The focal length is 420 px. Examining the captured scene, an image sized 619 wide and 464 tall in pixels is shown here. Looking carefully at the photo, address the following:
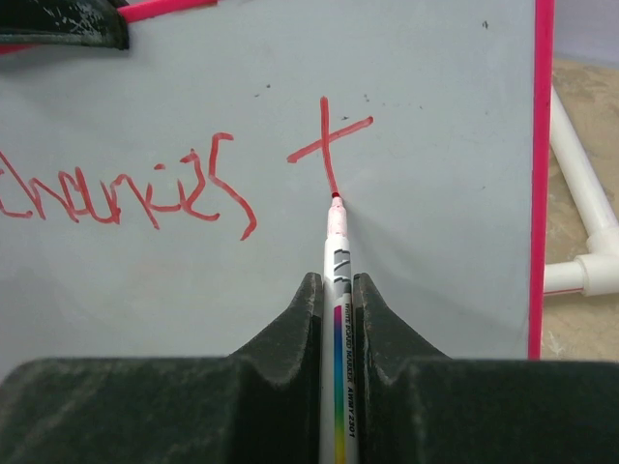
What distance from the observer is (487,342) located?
208 mm

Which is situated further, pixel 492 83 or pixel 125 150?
pixel 125 150

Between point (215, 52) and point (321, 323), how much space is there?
0.12m

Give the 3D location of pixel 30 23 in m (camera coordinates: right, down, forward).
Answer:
(-0.110, -0.082, 0.175)

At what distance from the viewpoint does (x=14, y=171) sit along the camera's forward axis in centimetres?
23.5

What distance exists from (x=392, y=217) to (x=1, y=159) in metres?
0.21

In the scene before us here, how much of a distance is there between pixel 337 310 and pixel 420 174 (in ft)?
0.26

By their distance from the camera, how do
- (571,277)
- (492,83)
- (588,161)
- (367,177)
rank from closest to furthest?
1. (492,83)
2. (367,177)
3. (571,277)
4. (588,161)

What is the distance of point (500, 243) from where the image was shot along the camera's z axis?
179mm

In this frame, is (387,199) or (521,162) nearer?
(521,162)

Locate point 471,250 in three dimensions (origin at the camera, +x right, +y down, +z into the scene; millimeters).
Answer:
(74, 9, 185)

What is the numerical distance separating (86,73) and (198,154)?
58mm

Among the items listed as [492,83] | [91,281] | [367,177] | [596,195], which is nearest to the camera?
[492,83]

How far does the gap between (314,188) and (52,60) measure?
129 mm

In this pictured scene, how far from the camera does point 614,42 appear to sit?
478 mm

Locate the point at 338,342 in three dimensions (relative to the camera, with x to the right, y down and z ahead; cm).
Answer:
(0.8, 2.9, 10.9)

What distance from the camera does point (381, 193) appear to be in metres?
0.18

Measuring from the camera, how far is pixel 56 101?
20.5 centimetres

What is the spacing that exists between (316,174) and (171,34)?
0.08m

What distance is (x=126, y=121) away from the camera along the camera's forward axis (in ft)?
0.66

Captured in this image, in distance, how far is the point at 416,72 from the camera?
155 mm

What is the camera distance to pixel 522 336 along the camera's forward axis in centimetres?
20.1

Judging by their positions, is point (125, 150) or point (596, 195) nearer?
point (125, 150)
